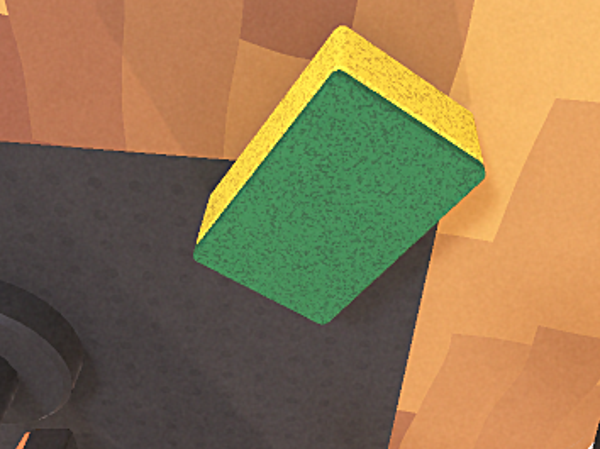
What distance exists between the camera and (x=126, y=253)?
296 mm

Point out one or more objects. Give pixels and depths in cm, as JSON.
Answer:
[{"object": "sponge", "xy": [339, 180], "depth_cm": 21.7}]

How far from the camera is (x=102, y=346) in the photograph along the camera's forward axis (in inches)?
13.31

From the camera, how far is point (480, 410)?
0.35m

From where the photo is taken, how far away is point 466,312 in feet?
0.99

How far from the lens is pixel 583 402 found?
33.7 cm

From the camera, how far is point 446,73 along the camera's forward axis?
0.23m

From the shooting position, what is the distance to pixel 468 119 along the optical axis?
231mm
